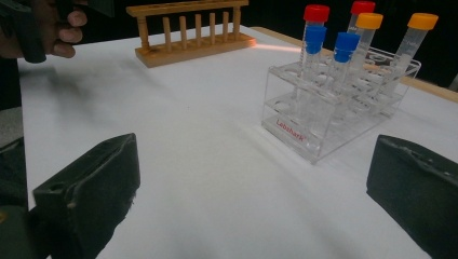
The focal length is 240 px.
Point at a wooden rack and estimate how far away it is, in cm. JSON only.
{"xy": [171, 52], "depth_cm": 42.2}
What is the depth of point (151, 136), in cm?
25.8
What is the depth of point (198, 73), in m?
0.39
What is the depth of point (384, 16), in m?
1.34
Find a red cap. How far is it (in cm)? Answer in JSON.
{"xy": [317, 11], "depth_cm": 20.5}
